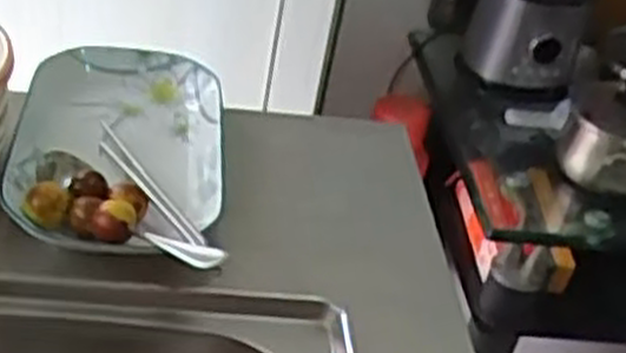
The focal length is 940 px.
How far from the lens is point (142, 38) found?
2.384 metres

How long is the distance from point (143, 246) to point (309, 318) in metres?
0.135

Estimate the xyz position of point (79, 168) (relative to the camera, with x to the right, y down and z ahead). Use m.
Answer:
(-0.190, -0.007, 0.751)

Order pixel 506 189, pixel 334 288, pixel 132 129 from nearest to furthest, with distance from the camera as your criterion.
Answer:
pixel 334 288 < pixel 132 129 < pixel 506 189

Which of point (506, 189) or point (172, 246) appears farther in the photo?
point (506, 189)

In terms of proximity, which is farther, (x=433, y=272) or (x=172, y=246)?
(x=433, y=272)

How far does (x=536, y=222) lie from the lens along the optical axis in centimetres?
167.4

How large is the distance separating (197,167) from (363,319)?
0.188 m

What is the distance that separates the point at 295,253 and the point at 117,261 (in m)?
0.152

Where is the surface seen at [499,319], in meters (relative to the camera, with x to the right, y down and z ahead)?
(0.307, 0.239, 1.613)

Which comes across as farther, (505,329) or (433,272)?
(505,329)

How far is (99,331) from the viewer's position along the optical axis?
705 mm

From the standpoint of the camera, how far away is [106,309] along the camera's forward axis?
0.691 meters

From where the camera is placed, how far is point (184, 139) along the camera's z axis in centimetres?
85.0

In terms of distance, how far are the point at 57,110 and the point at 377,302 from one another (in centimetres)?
34.5

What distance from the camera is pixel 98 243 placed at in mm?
696

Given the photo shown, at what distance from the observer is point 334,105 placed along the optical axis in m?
2.162

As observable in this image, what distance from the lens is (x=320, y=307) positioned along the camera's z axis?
27.74 inches

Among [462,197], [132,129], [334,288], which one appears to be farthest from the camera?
[462,197]

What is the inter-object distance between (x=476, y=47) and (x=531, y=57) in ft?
0.332

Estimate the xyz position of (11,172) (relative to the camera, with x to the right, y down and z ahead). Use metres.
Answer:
(-0.245, -0.003, 0.743)

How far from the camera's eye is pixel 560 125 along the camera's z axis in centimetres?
167.3

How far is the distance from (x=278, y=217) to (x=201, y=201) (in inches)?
3.19
